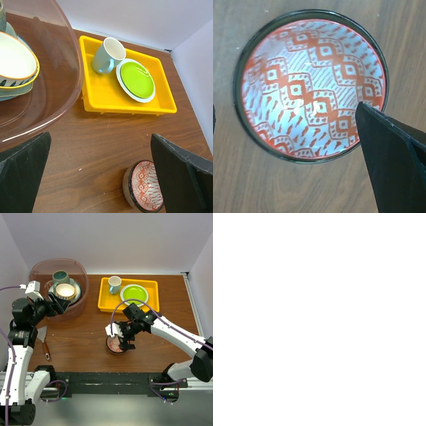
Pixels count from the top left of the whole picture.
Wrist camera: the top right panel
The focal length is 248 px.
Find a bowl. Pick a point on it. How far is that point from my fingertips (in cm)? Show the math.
Where the fingertips would meet: at (284, 108), depth ≈ 14.9 cm
Bowl: at (285, 110), depth ≈ 24.4 cm
Ahead = object depth − fingertip depth = 24.4 − 14.9 = 9.5 cm
Right of the fingertips ≈ 0.0 cm
Down from the fingertips ≈ 1.3 cm
Total distance = √(ahead² + right² + down²) = √(9.5² + 0.0² + 1.3²) = 9.6 cm
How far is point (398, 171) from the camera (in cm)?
9.2
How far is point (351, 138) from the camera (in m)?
0.21
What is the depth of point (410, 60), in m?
0.27
